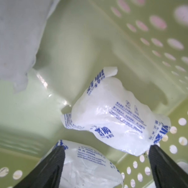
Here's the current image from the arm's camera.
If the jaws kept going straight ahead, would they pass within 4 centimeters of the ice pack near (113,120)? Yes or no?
yes
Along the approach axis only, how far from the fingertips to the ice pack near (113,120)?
approx. 1.3 centimeters
